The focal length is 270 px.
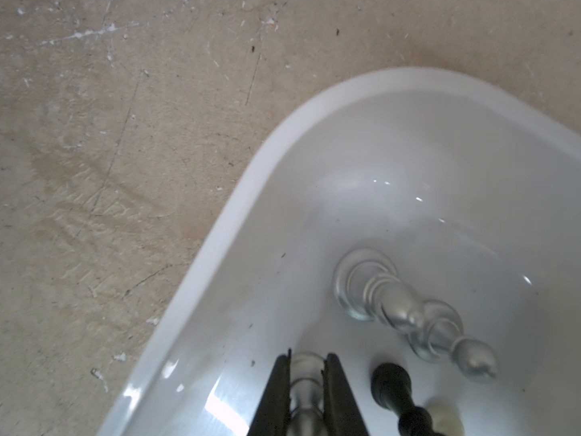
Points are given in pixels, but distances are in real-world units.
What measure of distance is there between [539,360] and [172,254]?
7.04 inches

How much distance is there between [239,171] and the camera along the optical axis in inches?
5.18

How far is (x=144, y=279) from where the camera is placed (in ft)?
0.422

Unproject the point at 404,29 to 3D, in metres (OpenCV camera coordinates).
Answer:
(0.059, -0.091, 0.136)

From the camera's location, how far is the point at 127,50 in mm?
134

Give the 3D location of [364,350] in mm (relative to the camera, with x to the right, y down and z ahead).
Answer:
(34, 57, 124)

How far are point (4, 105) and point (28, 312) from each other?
0.089 metres

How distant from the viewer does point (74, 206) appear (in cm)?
13.0

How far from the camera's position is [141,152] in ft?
0.433

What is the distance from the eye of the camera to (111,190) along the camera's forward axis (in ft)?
0.429

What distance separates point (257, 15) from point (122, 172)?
97 millimetres

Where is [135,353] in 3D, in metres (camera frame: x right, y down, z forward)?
(-0.070, 0.057, 0.127)

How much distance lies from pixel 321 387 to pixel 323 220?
0.064m

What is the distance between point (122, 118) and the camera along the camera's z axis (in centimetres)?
13.3

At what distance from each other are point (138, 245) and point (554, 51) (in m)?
0.231

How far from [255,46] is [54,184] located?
11.2 centimetres

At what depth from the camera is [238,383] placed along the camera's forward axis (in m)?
0.123

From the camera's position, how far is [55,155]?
0.132 metres
